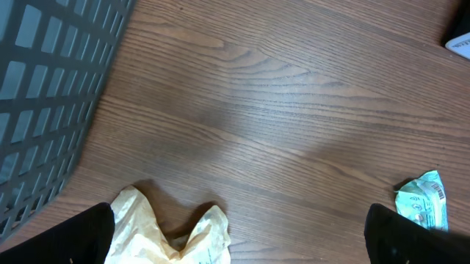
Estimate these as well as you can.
fingertip move to the beige bag at (139, 245): 12.7 centimetres left / 19.7 centimetres down / 14.3 centimetres forward
wrist-cam TCP alignment to the grey basket at (61, 34): 13.6 centimetres left / 6.0 centimetres up
tool tip to the barcode at (435, 185): 43.5 centimetres
the grey basket at (61, 34) forward offset from the fingertips along the tool axis: 12.8 centimetres
the green packet at (420, 201) L/R of the jaws: right
